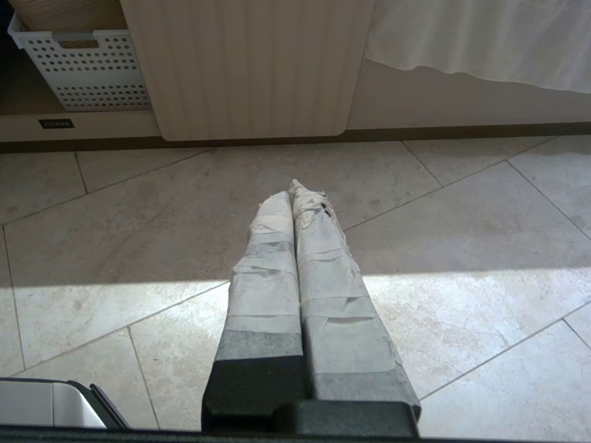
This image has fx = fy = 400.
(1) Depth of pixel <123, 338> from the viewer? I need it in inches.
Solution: ~26.6 in.
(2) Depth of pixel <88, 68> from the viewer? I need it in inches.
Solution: ~30.3 in.
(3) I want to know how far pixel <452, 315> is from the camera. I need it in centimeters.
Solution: ~73.8 cm.
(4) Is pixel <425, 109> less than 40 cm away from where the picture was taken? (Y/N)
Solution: N.
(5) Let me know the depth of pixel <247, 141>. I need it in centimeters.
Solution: ~93.4 cm.
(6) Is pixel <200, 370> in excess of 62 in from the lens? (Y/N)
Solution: N.
